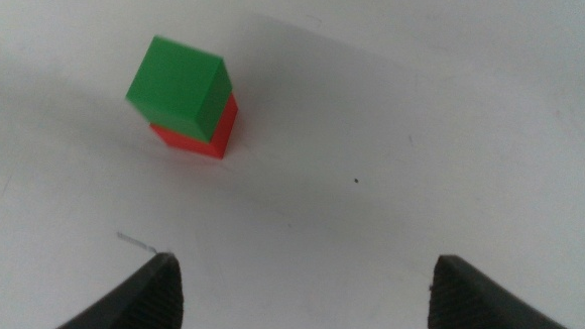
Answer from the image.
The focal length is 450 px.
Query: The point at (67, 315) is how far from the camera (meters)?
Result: 0.353 m
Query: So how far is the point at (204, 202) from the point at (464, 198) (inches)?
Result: 8.5 in
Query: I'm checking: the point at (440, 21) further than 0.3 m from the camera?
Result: yes
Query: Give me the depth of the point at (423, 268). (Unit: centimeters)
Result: 36.7 cm
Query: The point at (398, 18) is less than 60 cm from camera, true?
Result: yes
